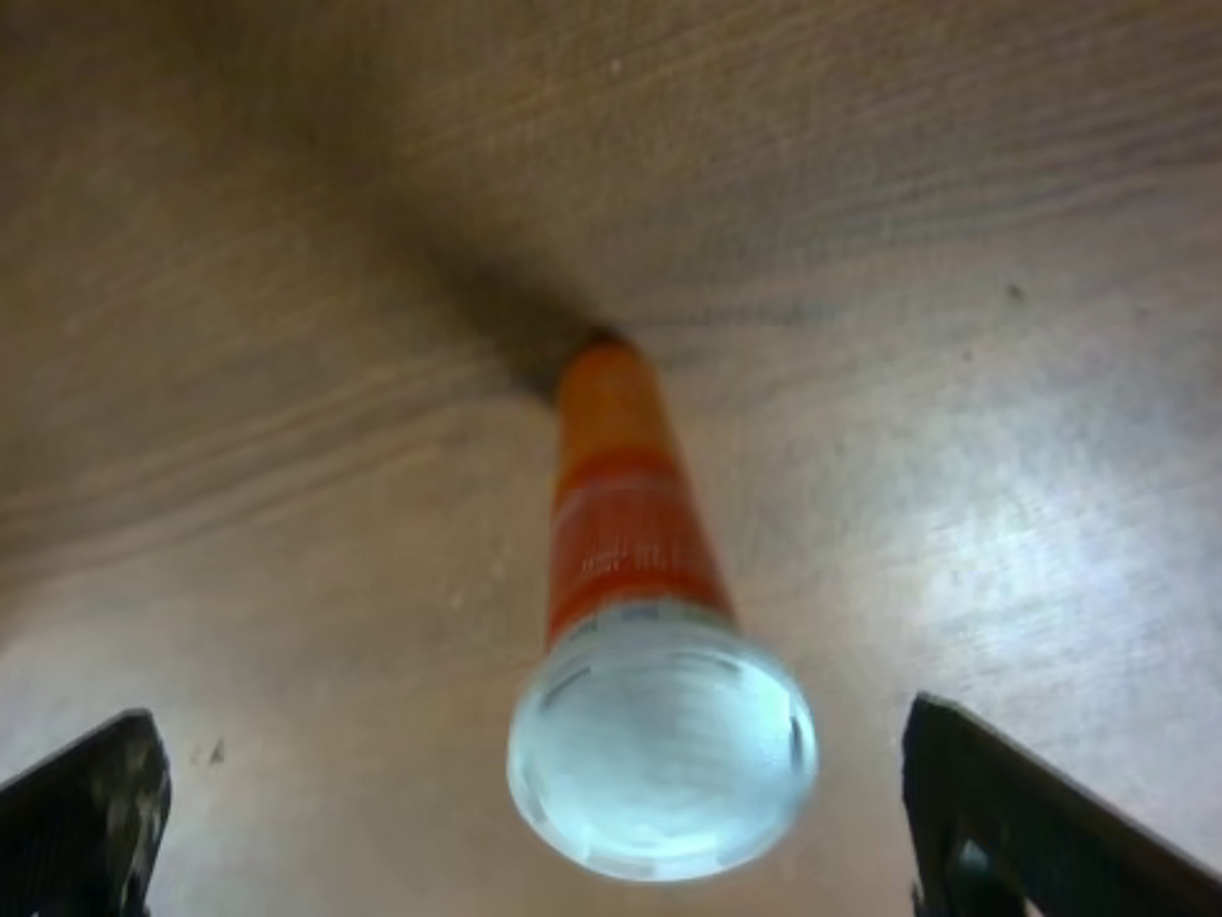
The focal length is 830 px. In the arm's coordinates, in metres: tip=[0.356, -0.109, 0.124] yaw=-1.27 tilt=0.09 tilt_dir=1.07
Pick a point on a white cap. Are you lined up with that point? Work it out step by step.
White cap: pixel (665, 729)
Going straight down, the gripper lands at: (500, 758)
Gap right in the picture: about 0.019 m
Gap up in the picture: about 0.006 m
Picture right, in the arm's axes = (cos(yaw), sin(yaw)) = (cos(-1.27), sin(-1.27)) = (0.296, -0.955)
Picture up, in the arm's axes = (-sin(yaw), cos(yaw)) = (0.955, 0.296)
Move = gap right * picture right + gap up * picture up = 0.019 * (0.296, -0.955) + 0.006 * (0.955, 0.296) = (0.011, -0.016) m
Target = tip + move = (0.356, -0.109) + (0.011, -0.016) = (0.367, -0.125) m
Length of the move = sqrt(0.011^2 + (-0.016)^2) = 0.019 m
Lined up (within 0.02 m)? 0.019 < 0.02, so yes
